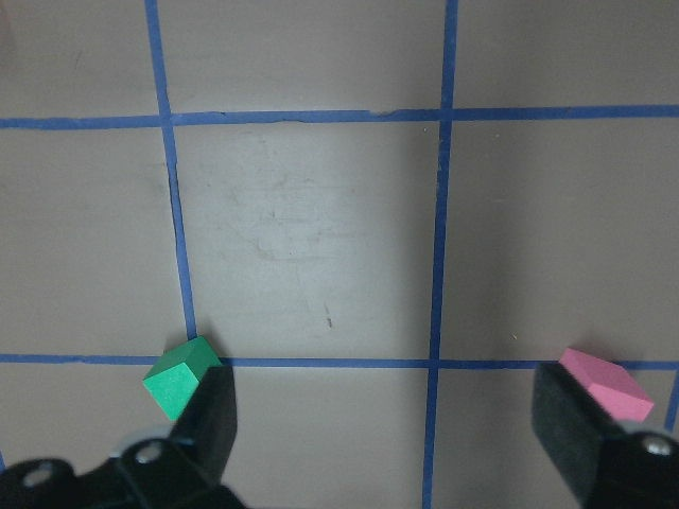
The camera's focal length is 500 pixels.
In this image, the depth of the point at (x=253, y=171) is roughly 43.5 centimetres.
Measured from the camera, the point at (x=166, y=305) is 48.1 centimetres away.
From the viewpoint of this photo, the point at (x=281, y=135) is 42.4 centimetres away.
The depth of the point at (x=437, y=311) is 46.9 centimetres.
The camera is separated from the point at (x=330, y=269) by 46.1 centimetres.
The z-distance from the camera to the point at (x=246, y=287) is 47.1 centimetres.
